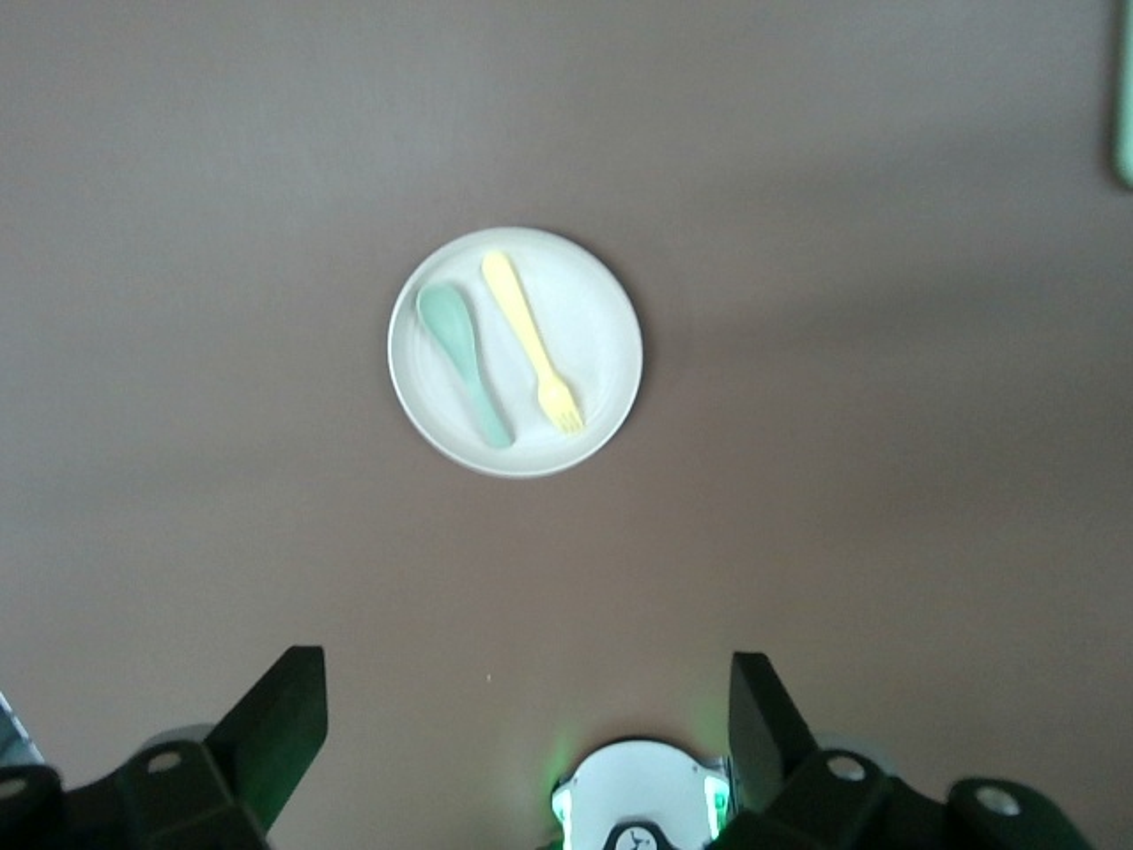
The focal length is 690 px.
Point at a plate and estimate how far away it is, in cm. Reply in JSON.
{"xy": [585, 314], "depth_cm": 52.9}
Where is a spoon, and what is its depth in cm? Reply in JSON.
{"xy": [443, 309], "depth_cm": 52.6}
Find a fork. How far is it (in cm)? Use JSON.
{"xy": [556, 399], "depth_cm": 54.9}
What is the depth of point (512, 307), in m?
0.526
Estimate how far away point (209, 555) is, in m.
0.619
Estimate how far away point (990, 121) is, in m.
0.471
